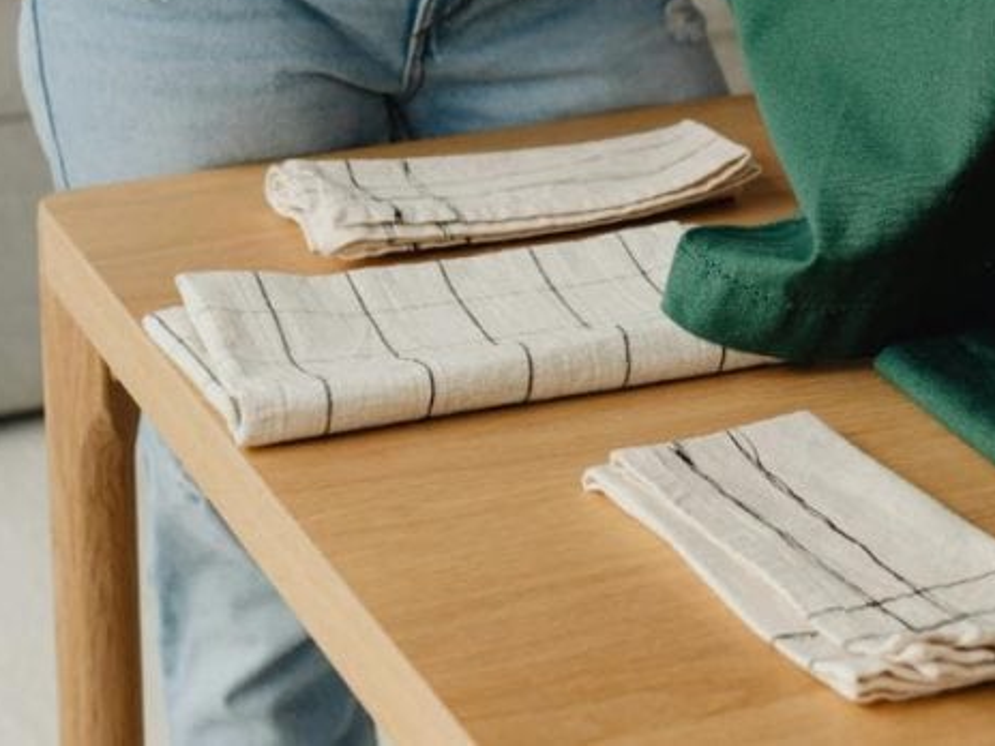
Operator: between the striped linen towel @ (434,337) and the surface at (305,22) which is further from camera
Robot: The surface at (305,22) is further away.
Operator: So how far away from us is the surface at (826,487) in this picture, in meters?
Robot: It's roughly 2.062 m from the lens.
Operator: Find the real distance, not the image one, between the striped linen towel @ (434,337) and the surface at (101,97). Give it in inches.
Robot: About 17.4 in.
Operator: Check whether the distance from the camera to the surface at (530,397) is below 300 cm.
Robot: yes
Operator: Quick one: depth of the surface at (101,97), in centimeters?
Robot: The depth is 257.8 cm.
